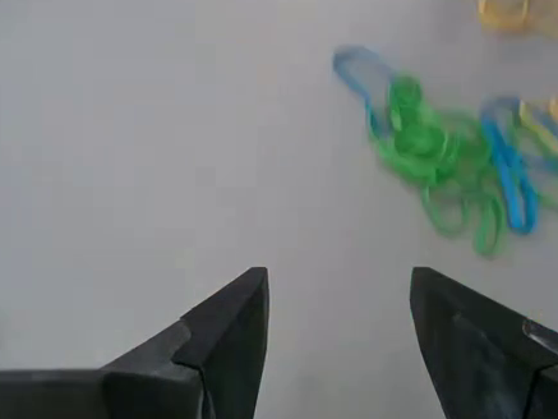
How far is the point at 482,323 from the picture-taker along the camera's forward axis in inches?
2.79

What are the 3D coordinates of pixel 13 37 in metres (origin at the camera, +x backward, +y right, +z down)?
(-0.296, -0.184, -0.119)

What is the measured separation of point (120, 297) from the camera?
22.9cm

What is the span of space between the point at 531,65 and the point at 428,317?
1.017ft

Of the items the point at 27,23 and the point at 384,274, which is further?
the point at 27,23

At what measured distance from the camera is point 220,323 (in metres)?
0.07

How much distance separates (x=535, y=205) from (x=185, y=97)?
0.24 meters

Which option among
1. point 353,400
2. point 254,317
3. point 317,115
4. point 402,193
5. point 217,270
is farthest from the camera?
point 317,115

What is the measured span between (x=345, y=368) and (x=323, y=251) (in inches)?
2.63

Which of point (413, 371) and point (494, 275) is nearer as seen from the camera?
point (413, 371)

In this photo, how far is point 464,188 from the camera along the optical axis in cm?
26.7

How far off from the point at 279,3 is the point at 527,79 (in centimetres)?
20.2

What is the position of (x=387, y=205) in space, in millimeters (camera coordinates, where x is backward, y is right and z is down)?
(-260, 69, -3)

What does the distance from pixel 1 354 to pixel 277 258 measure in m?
0.15

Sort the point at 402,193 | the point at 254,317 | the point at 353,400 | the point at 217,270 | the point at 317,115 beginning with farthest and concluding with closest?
the point at 317,115, the point at 402,193, the point at 217,270, the point at 353,400, the point at 254,317

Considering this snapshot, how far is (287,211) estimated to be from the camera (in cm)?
25.5

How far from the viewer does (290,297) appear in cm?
23.3

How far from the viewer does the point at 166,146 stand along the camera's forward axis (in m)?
0.27

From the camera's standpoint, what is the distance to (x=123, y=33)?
30.3 centimetres

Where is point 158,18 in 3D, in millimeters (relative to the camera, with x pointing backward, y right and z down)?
(-312, -88, -141)

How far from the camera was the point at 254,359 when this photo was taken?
0.09 meters

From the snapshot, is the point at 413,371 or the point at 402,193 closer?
the point at 413,371

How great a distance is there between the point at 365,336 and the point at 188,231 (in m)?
0.12
